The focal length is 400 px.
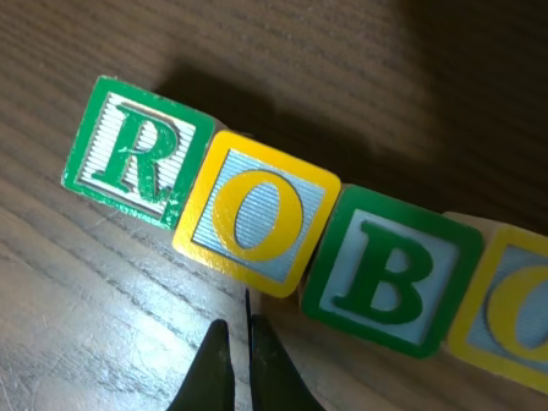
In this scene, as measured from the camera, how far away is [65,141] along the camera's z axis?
0.118 m

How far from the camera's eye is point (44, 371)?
12.3cm

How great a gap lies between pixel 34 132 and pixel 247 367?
100 mm

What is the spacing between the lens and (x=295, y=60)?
0.373 ft

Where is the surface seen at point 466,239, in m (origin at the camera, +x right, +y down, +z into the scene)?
(0.039, 0.007, 0.085)

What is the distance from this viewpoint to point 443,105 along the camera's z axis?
0.113 metres

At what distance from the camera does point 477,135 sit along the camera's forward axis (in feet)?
0.371

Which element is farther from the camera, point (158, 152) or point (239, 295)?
point (239, 295)

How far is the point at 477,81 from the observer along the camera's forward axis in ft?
0.369

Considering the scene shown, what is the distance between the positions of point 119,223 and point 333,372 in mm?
78

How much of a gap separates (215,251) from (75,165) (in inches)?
1.51

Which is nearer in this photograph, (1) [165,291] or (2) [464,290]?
(2) [464,290]

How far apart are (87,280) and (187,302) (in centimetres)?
3.3

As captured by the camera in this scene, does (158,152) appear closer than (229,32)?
Yes

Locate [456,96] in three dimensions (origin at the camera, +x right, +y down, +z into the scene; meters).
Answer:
(0.049, -0.029, 0.113)

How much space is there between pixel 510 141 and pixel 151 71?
0.102 m

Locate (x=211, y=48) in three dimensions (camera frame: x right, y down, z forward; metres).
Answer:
(-0.019, -0.046, 0.114)

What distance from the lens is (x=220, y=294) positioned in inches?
4.68

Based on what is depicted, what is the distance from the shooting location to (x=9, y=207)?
0.393 ft

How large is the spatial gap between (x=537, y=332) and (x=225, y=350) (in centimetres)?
6.3

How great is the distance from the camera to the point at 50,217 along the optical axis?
120 millimetres
